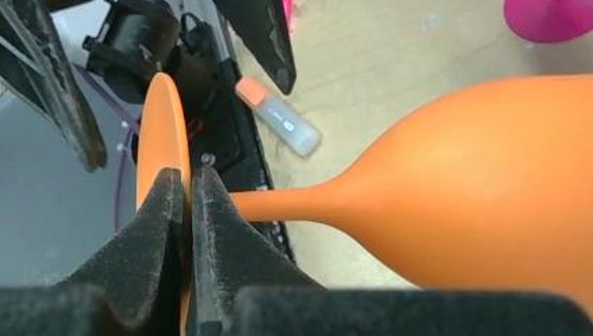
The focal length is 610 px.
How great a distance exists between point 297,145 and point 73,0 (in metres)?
0.31

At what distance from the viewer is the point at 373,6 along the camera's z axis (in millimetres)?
551

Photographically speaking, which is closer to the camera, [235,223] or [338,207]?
[235,223]

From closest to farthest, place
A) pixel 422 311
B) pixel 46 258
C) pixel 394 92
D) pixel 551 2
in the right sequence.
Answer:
pixel 422 311, pixel 551 2, pixel 394 92, pixel 46 258

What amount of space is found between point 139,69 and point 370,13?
8.34 inches

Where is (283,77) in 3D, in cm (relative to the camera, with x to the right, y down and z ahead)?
(-0.6, -3.5, 23.7)

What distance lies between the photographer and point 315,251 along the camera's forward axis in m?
0.49

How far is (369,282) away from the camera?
45.3cm

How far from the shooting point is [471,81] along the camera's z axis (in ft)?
1.54

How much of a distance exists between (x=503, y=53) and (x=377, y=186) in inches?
13.17

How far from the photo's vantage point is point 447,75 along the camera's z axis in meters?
0.48

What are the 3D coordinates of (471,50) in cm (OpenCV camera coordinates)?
(13.0, -9.0, 47.9)

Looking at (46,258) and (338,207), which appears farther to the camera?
(46,258)

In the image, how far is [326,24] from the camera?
576 millimetres

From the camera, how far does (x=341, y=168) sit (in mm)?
503

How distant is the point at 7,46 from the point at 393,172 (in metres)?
0.14

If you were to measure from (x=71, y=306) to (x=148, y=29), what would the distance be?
51.3cm

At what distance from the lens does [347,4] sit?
570 mm

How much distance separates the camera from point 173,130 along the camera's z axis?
0.15 m

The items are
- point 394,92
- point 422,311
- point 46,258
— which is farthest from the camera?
point 46,258

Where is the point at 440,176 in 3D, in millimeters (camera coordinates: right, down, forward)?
(36, 2, 162)

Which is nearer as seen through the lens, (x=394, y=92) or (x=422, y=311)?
(x=422, y=311)

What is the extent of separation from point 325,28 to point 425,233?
0.44 m
